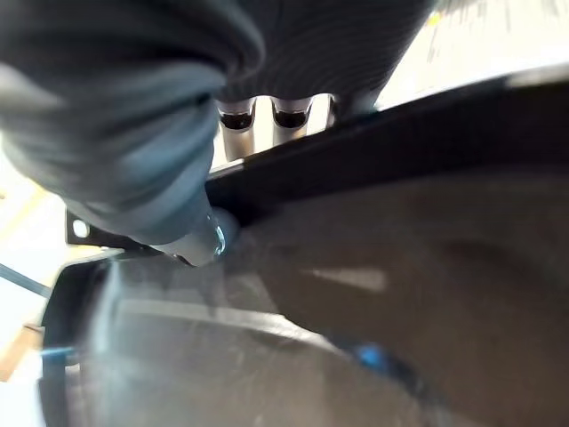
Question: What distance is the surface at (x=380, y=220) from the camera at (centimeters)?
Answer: 13.1 cm

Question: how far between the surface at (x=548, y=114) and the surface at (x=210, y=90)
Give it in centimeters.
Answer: 10.6 cm

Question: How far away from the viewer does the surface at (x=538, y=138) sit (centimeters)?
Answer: 9.7 cm

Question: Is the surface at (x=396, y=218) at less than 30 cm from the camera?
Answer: yes

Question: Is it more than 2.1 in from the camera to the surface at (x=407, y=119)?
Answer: yes

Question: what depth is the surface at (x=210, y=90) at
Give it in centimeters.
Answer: 6.0 cm

